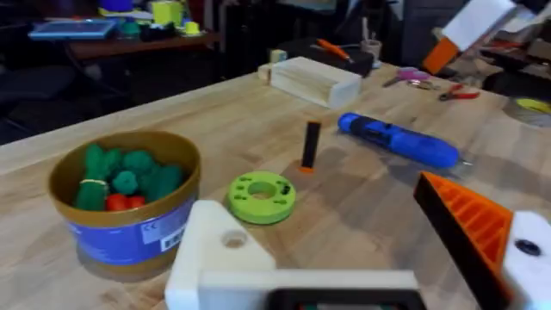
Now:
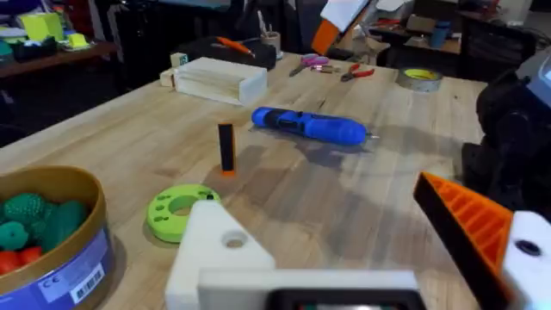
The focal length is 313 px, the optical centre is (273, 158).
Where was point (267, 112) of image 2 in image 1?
[354, 118]
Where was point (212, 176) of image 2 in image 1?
[291, 169]
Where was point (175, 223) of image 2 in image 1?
[251, 204]
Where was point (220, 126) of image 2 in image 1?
[310, 123]
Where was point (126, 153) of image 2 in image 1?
[218, 134]
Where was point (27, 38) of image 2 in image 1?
[153, 21]
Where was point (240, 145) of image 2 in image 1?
[322, 146]
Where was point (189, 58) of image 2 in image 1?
[288, 56]
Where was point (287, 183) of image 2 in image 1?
[363, 192]
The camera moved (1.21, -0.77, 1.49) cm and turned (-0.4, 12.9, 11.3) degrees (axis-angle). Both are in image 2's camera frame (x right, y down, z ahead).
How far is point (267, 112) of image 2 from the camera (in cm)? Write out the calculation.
Match in image 1: (354, 118)
Lens distortion: small
With the camera's turn undone = (354, 118) rotated by (0.4, -12.9, -11.3) degrees = (273, 109)
Disparity in x = 273 − 267 = 6 px, too small to triangulate
Depth ≈ 57.5 cm
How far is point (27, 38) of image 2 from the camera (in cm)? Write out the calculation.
Match in image 1: (153, 21)
Lens distortion: small
With the camera's turn undone = (153, 21) rotated by (0.4, -12.9, -11.3) degrees = (33, 37)
Disparity in x = 33 − 27 = 6 px, too small to triangulate
Depth ≈ 135.6 cm
